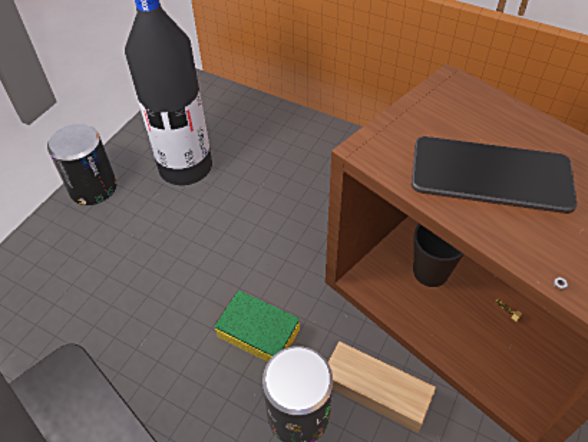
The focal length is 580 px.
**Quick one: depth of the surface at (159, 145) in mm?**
The surface at (159, 145) is at a depth of 858 mm.

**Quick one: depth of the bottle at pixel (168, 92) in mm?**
The bottle at pixel (168, 92) is at a depth of 774 mm.

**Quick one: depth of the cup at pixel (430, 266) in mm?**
The cup at pixel (430, 266) is at a depth of 735 mm.

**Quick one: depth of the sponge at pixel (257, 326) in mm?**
The sponge at pixel (257, 326) is at a depth of 738 mm.

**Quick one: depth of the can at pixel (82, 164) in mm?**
The can at pixel (82, 164) is at a depth of 828 mm.

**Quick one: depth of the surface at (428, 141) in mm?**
The surface at (428, 141) is at a depth of 598 mm.

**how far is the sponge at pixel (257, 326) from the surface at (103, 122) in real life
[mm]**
The real-world distance between the surface at (103, 122) and the sponge at pixel (257, 326) is approximately 1687 mm.

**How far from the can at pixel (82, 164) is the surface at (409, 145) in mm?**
In the real scene, the surface at (409, 145) and the can at pixel (82, 164) are separated by 478 mm, point to point.

